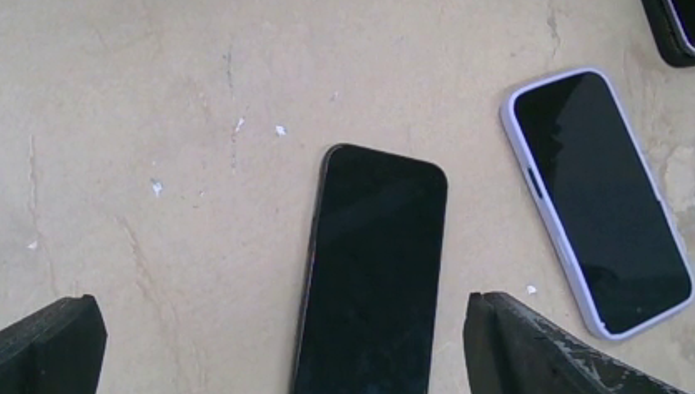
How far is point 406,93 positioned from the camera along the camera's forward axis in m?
0.403

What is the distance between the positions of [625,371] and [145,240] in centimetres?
28.1

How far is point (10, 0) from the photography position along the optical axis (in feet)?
1.142

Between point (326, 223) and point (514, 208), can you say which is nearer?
point (326, 223)

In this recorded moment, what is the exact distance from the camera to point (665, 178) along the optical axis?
17.50 inches

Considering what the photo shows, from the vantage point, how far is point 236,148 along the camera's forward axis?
0.368m

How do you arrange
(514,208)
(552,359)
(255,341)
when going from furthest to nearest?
1. (514,208)
2. (255,341)
3. (552,359)

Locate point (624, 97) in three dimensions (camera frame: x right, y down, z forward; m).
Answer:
(0.171, -0.062, 0.447)

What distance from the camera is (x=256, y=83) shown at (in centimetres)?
37.8

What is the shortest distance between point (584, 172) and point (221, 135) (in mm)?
207

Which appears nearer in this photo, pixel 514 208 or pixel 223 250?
pixel 223 250

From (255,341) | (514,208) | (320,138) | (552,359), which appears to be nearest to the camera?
(552,359)

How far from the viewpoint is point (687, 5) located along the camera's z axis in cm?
45.3

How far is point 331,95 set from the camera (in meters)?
0.389

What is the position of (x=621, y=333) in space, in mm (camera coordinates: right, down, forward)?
(152, 76, 402)

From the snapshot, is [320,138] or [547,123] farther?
[547,123]

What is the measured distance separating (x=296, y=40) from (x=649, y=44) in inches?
9.17

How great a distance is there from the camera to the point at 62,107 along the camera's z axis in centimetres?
34.6

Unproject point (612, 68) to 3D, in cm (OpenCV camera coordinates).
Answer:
(16.5, -8.0, 44.9)

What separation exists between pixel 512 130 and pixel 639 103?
97 mm

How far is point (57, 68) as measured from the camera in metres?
0.348

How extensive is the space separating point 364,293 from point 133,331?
0.377 ft

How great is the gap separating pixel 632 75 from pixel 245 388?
0.303 meters
